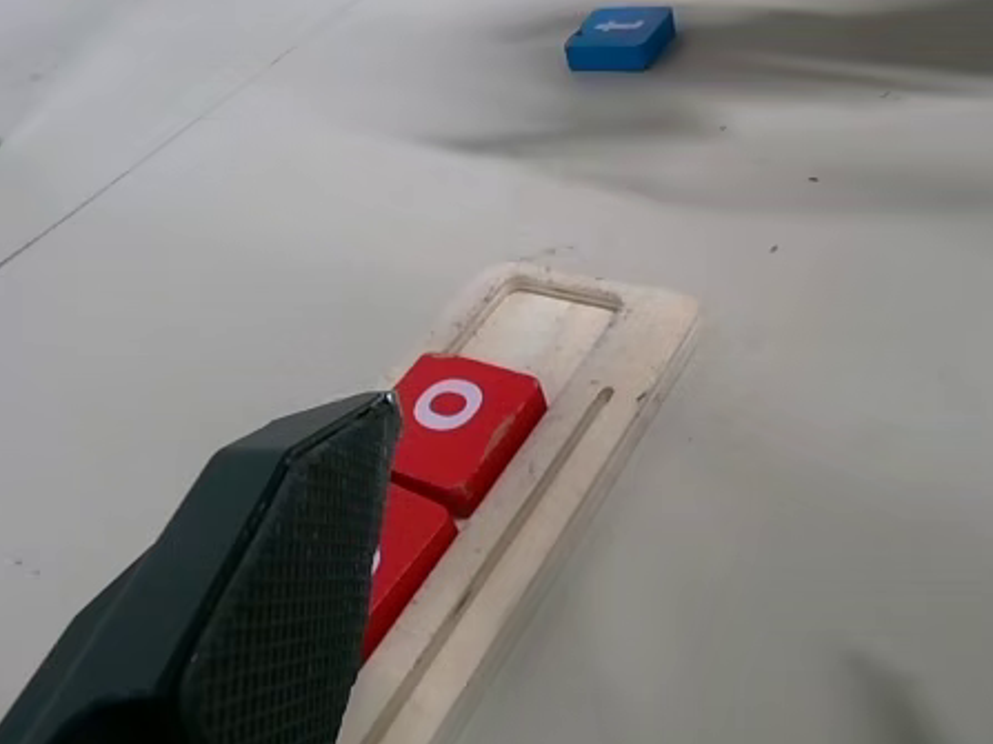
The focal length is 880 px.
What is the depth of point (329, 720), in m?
0.081
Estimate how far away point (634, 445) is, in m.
0.176
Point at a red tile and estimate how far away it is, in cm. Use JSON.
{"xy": [472, 411], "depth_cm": 17.1}
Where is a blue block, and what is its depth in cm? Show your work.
Location: (618, 38)
Edges: (569, 38), (671, 38)
Size in pixels = 671 − 569 = 102 px
True size ≈ 3.3 cm
Depth = focal length × true size / size in pixels = 880 × 3.3 / 102 = 28.5 cm
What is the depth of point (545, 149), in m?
0.260
